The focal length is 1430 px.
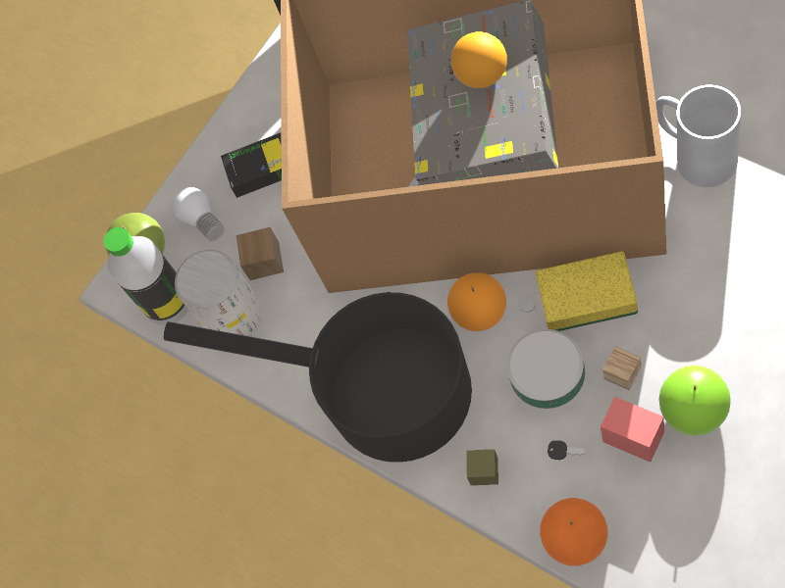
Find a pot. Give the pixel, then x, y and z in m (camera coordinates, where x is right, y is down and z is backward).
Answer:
[373, 372], at (-0.022, 0.091, -1.654)

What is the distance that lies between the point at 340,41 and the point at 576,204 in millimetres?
399

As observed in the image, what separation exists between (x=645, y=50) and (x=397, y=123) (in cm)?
38.2

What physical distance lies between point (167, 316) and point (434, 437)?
1.219 ft

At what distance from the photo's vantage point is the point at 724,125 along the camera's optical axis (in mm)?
1662

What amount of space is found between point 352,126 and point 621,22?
355mm

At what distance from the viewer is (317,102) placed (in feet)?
5.71

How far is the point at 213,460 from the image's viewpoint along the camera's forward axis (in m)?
2.33

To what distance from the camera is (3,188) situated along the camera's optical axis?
2.63 m

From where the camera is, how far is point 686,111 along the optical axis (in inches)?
64.22

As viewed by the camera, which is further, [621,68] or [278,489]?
[278,489]

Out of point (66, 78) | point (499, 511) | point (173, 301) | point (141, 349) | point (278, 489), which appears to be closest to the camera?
point (499, 511)

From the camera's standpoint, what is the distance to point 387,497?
7.387 feet

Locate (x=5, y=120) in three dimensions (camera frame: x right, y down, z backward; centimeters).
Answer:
(-72.9, -32.8, -269.6)

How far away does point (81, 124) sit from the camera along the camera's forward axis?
265.9 cm

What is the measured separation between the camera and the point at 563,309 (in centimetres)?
161.0

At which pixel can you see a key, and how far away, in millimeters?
[562,450], 1574 millimeters

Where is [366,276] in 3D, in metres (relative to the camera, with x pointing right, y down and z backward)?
(-0.030, -0.020, -1.675)

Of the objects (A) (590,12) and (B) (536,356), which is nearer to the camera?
(B) (536,356)
